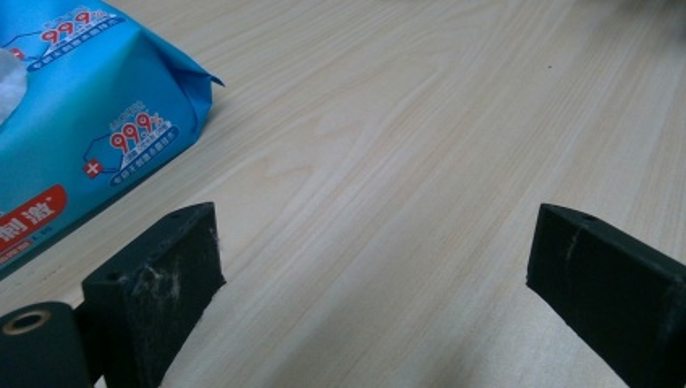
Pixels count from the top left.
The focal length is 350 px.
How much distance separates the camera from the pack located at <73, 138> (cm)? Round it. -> Around 13 centimetres.
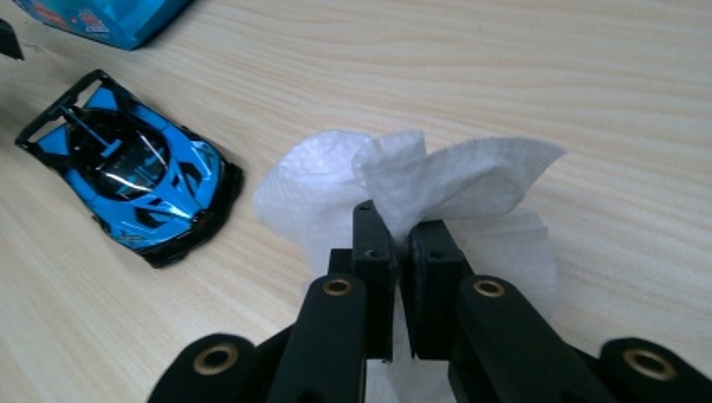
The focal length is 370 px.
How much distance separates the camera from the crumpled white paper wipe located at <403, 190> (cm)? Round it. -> Around 9 centimetres.
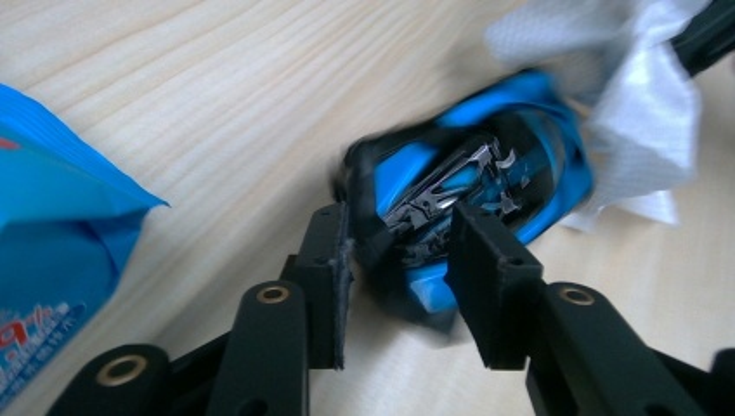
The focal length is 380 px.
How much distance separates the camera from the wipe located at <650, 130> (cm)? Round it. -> Around 14 centimetres.
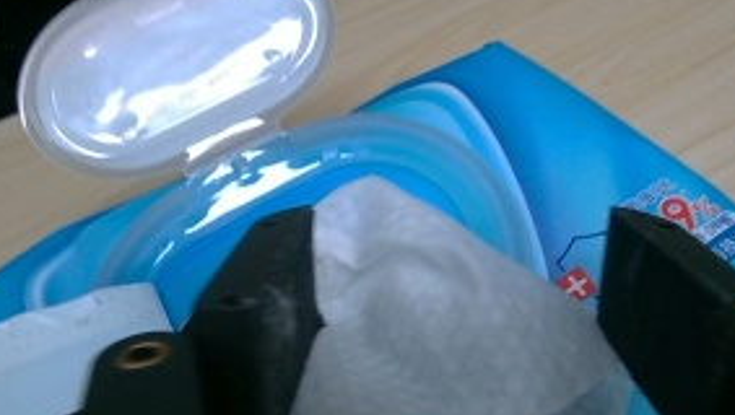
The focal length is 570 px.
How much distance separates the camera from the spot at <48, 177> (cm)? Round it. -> Around 29 centimetres.
